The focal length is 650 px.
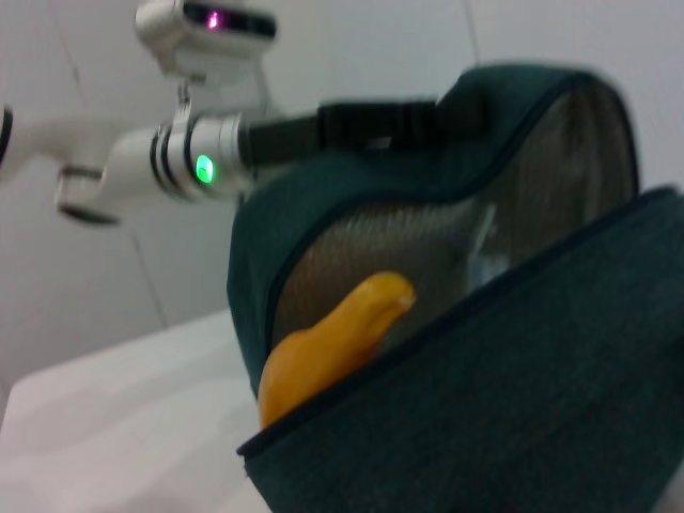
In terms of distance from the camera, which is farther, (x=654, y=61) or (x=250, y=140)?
(x=654, y=61)

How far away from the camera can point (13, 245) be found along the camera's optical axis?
1262mm

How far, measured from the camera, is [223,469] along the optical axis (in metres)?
0.444

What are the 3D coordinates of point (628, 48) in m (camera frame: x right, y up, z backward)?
(0.232, 0.175, -0.543)

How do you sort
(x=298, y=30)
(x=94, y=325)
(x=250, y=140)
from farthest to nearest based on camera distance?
1. (x=94, y=325)
2. (x=298, y=30)
3. (x=250, y=140)

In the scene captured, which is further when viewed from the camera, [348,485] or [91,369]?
[91,369]

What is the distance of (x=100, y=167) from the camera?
1.556 ft

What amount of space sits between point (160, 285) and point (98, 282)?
120 mm

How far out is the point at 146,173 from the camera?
444 millimetres

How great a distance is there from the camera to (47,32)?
1225 mm

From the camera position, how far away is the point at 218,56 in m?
0.428

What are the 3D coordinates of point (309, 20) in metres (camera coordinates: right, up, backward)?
(-0.063, 0.382, -1.042)

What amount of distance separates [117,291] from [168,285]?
0.101m

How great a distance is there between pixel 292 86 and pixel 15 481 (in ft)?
2.899

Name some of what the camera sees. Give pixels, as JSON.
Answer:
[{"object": "banana", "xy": [332, 337]}, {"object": "bag", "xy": [513, 406]}]

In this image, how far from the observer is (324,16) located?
3.243ft

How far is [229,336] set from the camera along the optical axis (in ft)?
2.260

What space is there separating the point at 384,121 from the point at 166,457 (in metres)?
0.295
